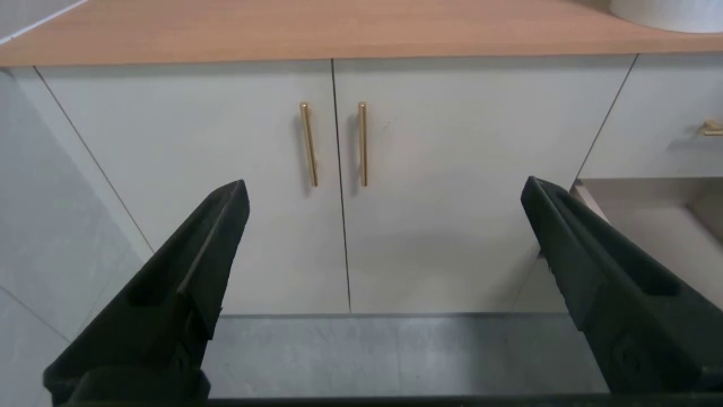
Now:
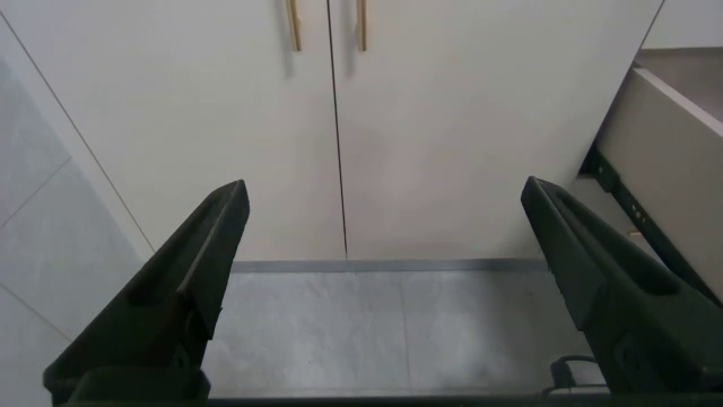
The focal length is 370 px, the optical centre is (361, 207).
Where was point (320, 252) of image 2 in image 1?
[328, 308]
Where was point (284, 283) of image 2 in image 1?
[296, 328]
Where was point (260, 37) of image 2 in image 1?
[286, 173]
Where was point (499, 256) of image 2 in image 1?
[479, 311]
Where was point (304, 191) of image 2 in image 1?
[316, 268]
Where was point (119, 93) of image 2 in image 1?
[173, 206]
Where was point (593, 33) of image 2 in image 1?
[542, 170]
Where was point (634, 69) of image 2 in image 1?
[578, 188]
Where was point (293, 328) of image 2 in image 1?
[305, 370]
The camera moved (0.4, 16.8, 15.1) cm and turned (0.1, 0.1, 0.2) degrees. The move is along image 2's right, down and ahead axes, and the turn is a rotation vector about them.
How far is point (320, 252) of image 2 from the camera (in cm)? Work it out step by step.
Match in image 1: (328, 308)
Lens distortion: small
Corrected for the turn = (328, 308) rotated by (-0.1, -0.1, -0.2) degrees = (328, 309)
Parallax in y = 309 - 252 = 57 px
Pixels from centre = 309 - 207 = 102 px
Depth = (focal length * move down - pixels from centre * move ahead) / parallax = (370 * 16.8 - 102 * 15.1) / 57 = (6216 - 1540.2) / 57 = 4675.8 / 57 = 82.0 cm
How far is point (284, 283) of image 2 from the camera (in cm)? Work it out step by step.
Match in image 1: (296, 328)
Lens distortion: small
Corrected for the turn = (296, 328) rotated by (-0.1, -0.1, -0.2) degrees = (296, 329)
Parallax in y = 329 - 283 = 46 px
Pixels from centre = 329 - 207 = 122 px
Depth = (focal length * move down - pixels from centre * move ahead) / parallax = (370 * 16.8 - 122 * 15.1) / 46 = (6216 - 1842.2) / 46 = 4373.8 / 46 = 95.1 cm
